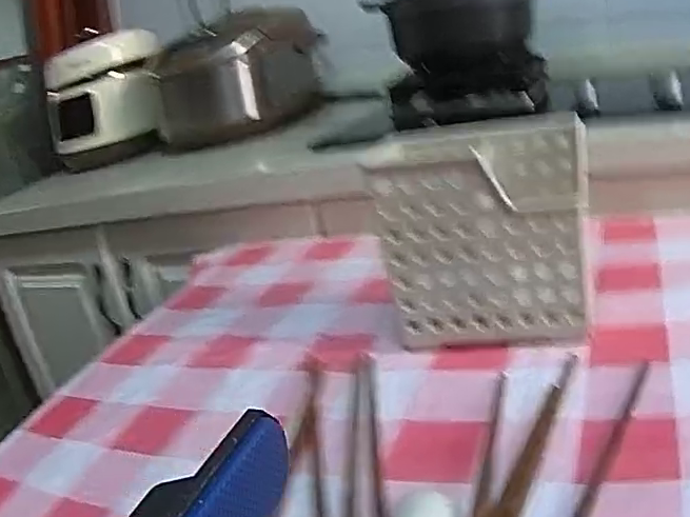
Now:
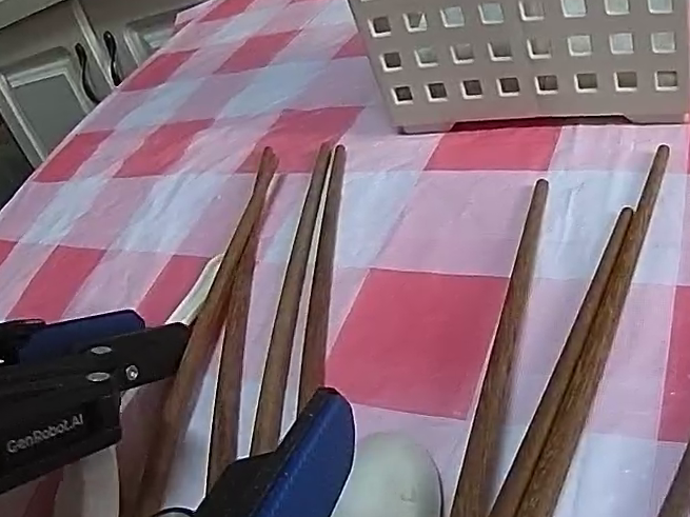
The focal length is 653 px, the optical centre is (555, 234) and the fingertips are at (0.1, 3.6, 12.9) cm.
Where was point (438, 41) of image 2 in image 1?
[439, 294]
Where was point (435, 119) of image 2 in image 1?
[433, 341]
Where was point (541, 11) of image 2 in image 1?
[501, 277]
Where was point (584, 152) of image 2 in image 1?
[526, 359]
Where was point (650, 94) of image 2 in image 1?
[564, 324]
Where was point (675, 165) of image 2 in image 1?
[580, 363]
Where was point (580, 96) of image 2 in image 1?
[522, 326]
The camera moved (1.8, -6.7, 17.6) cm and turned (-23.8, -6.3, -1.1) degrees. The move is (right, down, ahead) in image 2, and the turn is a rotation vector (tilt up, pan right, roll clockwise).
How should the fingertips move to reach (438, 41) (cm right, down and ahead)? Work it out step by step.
In image 1: (439, 294)
Lens distortion: small
Without the rotation = (439, 294) rotated by (23.8, 6.3, 1.1) degrees = (511, 14)
Parallax in x = 511 - 438 = 73 px
Pixels from centre = 511 - 555 = -44 px
Depth = (focal length * move right - pixels from centre * move ahead) / parallax = (653 * 1.8 - (-44) * 17.6) / 73 = (1175.4 - (-774.4)) / 73 = 1949.8 / 73 = 26.7 cm
Right of the camera ≈ -5.0 cm
Down from the camera ≈ -8.2 cm
From the fingertips = (right, down, depth) - fingertips = (-5.0, -8.2, 26.7) - (0.1, 3.6, 12.9) = (-5.1, -11.8, 13.8) cm
If I closed now, would that point be between the fingertips? no
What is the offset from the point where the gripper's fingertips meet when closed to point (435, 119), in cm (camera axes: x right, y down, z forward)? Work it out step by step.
In image 1: (433, 341)
Lens distortion: small
Without the rotation = (433, 341) rotated by (23.8, 6.3, 1.1) degrees = (506, 64)
Parallax in x = 506 - 435 = 71 px
Pixels from centre = 506 - 555 = -49 px
Depth = (focal length * move right - pixels from centre * move ahead) / parallax = (653 * 1.8 - (-49) * 17.6) / 71 = (1175.4 - (-862.4)) / 71 = 2037.8 / 71 = 28.7 cm
Right of the camera ≈ -5.4 cm
Down from the camera ≈ -5.2 cm
From the fingertips = (right, down, depth) - fingertips = (-5.4, -5.2, 28.7) - (0.1, 3.6, 12.9) = (-5.5, -8.8, 15.8) cm
If I closed now, would that point be between the fingertips? no
